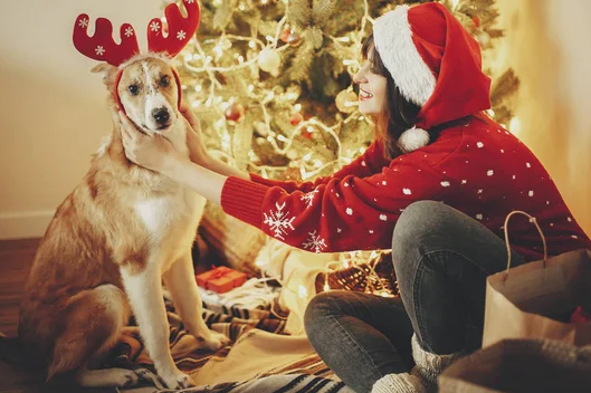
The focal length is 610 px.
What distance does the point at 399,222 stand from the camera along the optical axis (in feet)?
4.48

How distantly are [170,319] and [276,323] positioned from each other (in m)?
0.38

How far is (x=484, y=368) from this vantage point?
1.01 meters

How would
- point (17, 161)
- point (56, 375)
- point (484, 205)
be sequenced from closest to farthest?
point (484, 205) < point (56, 375) < point (17, 161)

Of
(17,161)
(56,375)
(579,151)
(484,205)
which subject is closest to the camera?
(484,205)

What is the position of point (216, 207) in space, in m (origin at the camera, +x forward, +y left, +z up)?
(2.46, 0.32, -0.04)

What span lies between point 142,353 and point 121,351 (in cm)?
7

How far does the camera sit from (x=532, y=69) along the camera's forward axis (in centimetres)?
239

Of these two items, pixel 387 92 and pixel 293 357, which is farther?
pixel 293 357

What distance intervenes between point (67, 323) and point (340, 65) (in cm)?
126

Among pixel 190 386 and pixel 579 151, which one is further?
pixel 579 151

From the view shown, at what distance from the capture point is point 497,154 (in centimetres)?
142

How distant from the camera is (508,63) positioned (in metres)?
2.59

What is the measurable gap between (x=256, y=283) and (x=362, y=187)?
3.50 feet

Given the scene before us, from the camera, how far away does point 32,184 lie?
305cm

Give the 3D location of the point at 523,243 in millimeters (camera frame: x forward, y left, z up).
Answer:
(1438, -535, -111)

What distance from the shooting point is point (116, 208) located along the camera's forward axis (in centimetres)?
171

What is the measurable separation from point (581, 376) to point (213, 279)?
5.38 ft

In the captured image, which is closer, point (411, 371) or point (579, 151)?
point (411, 371)

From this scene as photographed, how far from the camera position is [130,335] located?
207 cm

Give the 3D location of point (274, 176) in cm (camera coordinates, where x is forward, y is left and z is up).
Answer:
(242, 8, 8)

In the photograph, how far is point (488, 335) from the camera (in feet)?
3.76

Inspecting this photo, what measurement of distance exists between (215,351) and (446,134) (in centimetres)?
108
